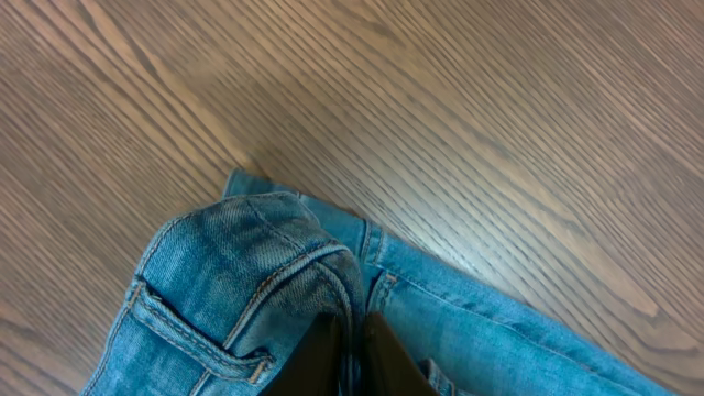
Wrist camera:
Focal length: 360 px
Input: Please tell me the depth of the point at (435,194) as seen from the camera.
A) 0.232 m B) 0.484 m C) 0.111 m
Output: A) 0.232 m
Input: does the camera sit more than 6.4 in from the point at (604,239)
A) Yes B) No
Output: A) Yes
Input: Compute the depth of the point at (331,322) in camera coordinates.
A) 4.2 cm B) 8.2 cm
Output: B) 8.2 cm
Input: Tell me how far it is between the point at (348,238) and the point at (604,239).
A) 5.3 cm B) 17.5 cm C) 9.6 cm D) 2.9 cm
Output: B) 17.5 cm
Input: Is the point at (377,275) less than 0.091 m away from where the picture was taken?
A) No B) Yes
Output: A) No
